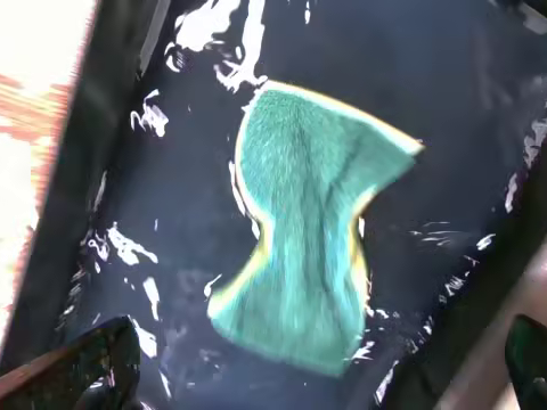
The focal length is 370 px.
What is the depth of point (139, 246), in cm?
17.6
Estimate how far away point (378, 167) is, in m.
0.14
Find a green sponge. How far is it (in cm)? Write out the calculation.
Pixel: (304, 238)
Edges: (259, 354), (341, 102)
Size in pixels = sqrt((341 - 259)^2 + (354 - 102)^2) = 265 px
Real size: about 11.2 cm
Distance = focal length * real size / size in pixels = 370 * 11.2 / 265 = 15.6 cm
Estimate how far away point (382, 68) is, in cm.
15.9
